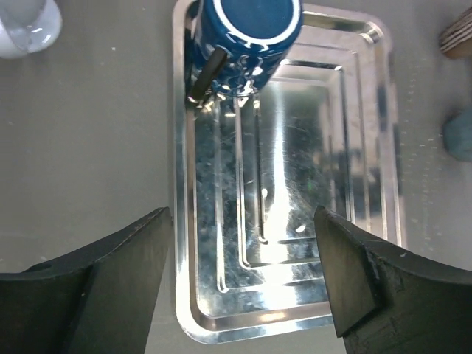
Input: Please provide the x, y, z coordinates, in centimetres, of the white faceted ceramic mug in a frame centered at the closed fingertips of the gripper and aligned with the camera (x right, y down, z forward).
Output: (-16.7, -14.2, 7.7)
